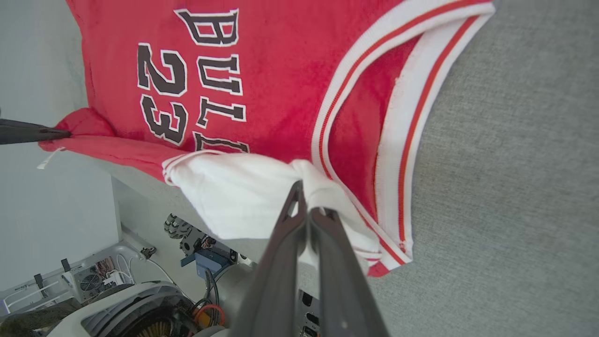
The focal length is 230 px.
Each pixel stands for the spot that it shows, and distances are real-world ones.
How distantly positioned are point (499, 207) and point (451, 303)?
0.073m

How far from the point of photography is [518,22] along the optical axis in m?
0.104

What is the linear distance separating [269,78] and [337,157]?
2.97 inches

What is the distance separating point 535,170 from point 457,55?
0.233 ft

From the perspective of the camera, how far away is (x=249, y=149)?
193 millimetres

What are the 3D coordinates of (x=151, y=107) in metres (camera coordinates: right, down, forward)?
(-0.163, -0.067, 0.251)

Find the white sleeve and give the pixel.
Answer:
[244, 192]

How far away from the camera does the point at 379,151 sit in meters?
0.147

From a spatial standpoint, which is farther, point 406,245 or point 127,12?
point 127,12

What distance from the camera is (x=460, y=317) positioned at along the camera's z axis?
15.1cm

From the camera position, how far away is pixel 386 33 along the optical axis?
125mm

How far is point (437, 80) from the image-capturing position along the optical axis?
0.123m

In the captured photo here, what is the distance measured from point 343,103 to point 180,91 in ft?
0.527

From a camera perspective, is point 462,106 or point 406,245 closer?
point 462,106

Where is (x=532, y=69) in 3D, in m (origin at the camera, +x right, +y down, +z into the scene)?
(0.112, -0.048, 0.105)

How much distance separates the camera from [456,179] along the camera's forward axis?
5.15 inches

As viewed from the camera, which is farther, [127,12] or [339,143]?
[127,12]

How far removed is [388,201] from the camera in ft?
0.498
